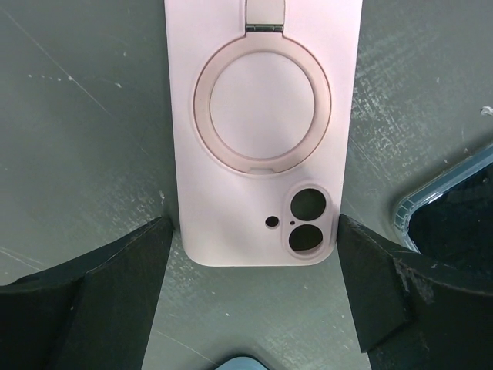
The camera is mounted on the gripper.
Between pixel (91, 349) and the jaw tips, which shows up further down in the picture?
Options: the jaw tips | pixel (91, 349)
pixel (91, 349)
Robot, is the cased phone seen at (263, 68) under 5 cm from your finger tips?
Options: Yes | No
No
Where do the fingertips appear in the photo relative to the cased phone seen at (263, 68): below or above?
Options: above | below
below
